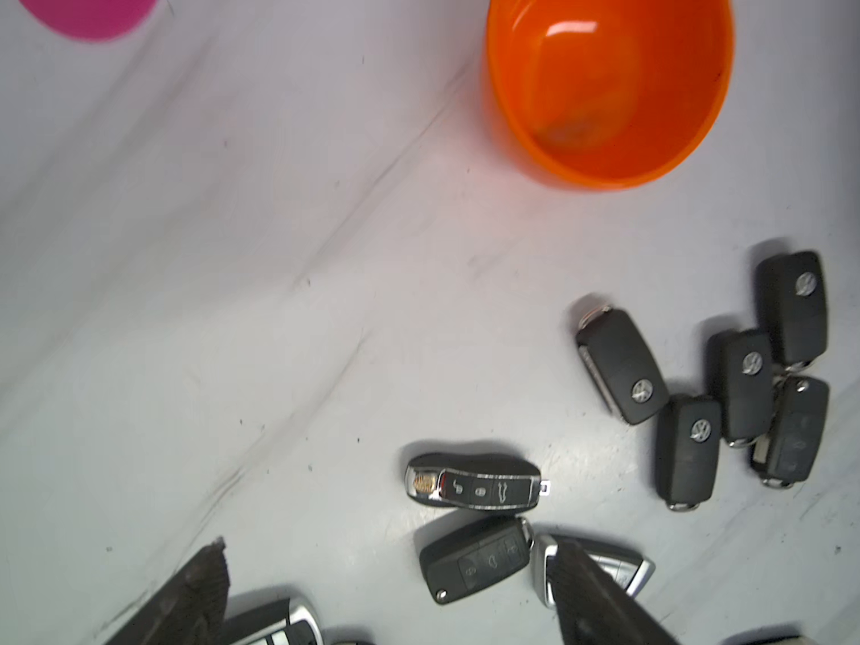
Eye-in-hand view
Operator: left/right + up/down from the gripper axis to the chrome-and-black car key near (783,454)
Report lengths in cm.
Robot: It's 24.9 cm right and 7.7 cm down in the gripper's frame.
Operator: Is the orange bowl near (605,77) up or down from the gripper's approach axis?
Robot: For pointing at the orange bowl near (605,77), the required vertical shift in gripper coordinates is up.
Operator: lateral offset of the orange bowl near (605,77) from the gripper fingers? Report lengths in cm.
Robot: About 11.7 cm right, I think.
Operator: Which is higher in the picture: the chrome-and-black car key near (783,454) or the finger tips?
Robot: The chrome-and-black car key near (783,454) is higher in the picture.
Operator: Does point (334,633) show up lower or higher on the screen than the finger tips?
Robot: In the camera image, point (334,633) appears lower than the finger tips.
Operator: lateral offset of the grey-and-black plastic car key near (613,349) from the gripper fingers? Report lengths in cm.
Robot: About 13.2 cm right, I think.
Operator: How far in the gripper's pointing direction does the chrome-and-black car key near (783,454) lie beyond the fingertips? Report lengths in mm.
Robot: 119 mm forward.
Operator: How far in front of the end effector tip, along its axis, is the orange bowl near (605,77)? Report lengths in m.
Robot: About 0.174 m.
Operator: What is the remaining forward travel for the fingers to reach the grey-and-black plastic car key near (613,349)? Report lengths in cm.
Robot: Approx. 13.0 cm.
